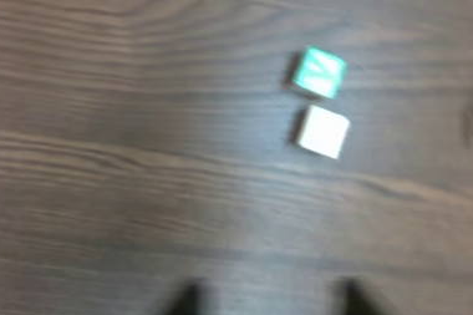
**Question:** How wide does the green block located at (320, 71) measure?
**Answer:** The width across the green block located at (320, 71) works out to 0.032 m.

